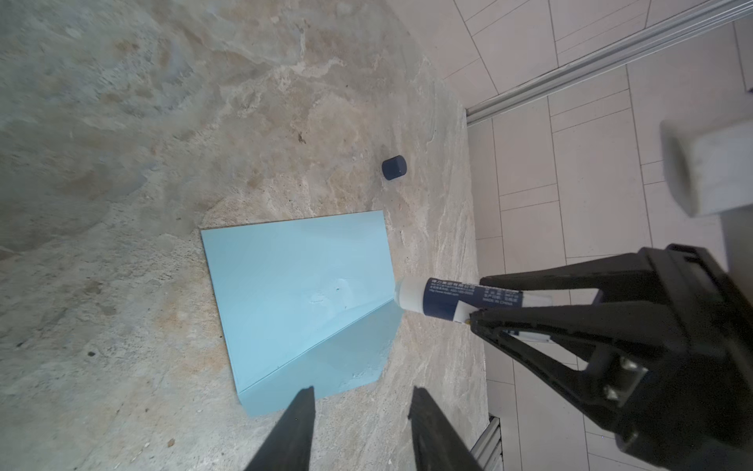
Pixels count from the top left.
Suppose the photo is turned upside down. Does the small dark blue cap at (393, 165) end up nearer the top than the light blue envelope? Answer: no
If the gripper moved right, as seen from its wrist camera, would that carry it toward the light blue envelope? Answer: no
